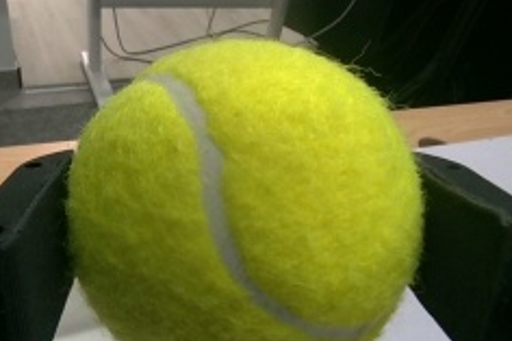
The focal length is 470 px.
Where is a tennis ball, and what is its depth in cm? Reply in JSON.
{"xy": [246, 207], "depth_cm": 5.9}
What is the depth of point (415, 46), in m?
1.730
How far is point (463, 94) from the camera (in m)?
1.583
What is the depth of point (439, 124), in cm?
61.1
